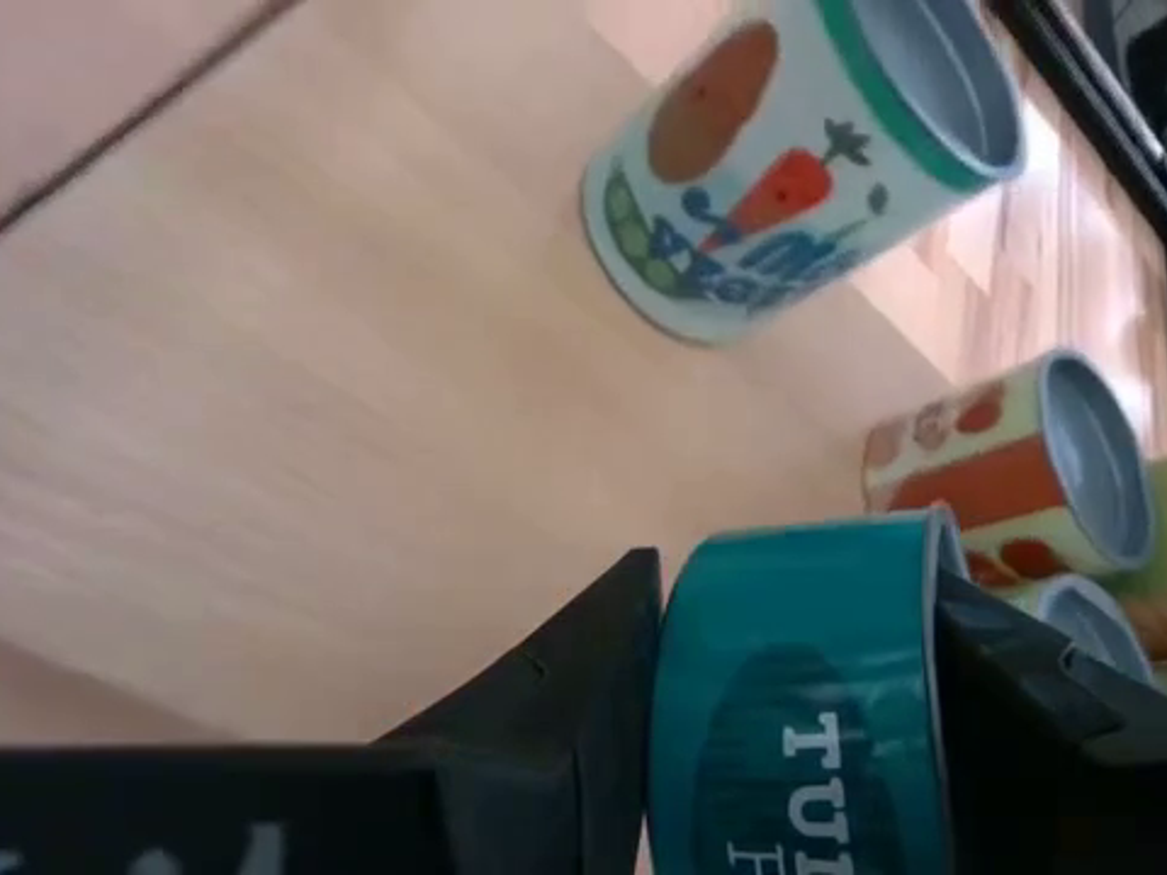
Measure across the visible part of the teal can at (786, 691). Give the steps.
Physical size ≈ 3.0 cm
Opposite edges: (655, 691), (934, 691)
Size in the image = 934 - 655 = 279 px
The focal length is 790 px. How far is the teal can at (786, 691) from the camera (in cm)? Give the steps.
Depth = focal length × physical size / size in the image = 790 × 3.0 / 279 = 8.5 cm
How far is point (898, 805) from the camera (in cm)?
7.7
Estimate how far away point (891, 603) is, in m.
0.085
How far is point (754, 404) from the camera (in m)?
0.214
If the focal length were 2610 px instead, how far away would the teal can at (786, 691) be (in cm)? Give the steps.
Depth = focal length × physical size / size in the image = 2610 × 3.0 / 279 = 28.1 cm
